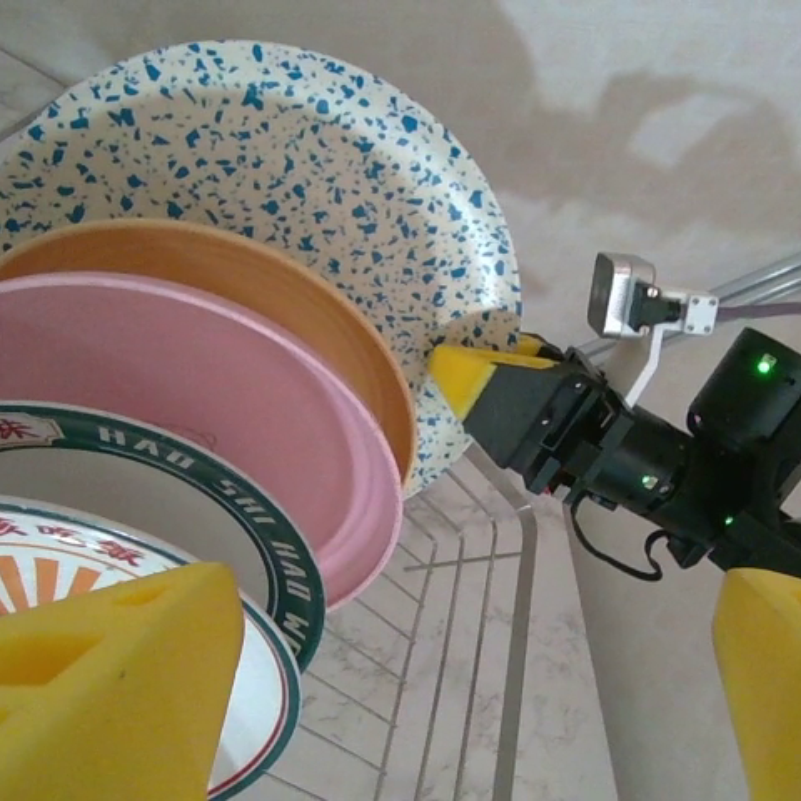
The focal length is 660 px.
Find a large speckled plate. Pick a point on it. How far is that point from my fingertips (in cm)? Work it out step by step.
Where the fingertips would meet: at (478, 601), depth ≈ 9.5 cm
Large speckled plate: at (279, 146), depth ≈ 29.1 cm
Forward = object depth - fingertip depth = 29.1 - 9.5 = 19.6 cm
Right of the fingertips ≈ -8.7 cm
Down from the fingertips ≈ -14.2 cm
Straight-line distance = √(forward² + right² + down²) = √(19.6² + (-8.7)² + (-14.2)²) = 25.7 cm
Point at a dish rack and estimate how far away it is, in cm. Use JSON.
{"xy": [413, 683], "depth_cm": 49.5}
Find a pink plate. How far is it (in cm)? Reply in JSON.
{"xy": [176, 357], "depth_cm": 24.2}
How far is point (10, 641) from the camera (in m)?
0.070
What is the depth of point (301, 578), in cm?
24.5
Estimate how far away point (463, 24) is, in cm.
42.2
